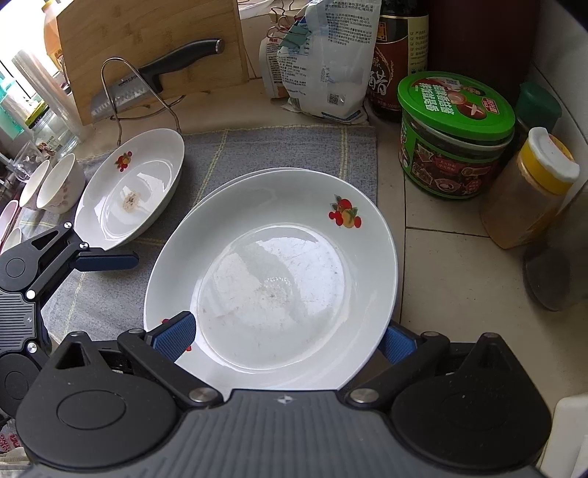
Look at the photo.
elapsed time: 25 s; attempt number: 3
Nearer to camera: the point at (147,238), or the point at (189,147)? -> the point at (147,238)
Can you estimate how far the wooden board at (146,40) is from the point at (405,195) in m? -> 0.365 m
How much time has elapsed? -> 25 seconds have elapsed.
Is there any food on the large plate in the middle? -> No, it's empty.
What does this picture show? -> A black gripper with blue tips is at a large white plate with a fruit design on a kitchen counter, with jars, a bag, a knife and a wooden board around it.
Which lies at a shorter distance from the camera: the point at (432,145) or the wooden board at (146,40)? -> the point at (432,145)
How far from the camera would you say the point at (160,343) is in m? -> 0.098 m
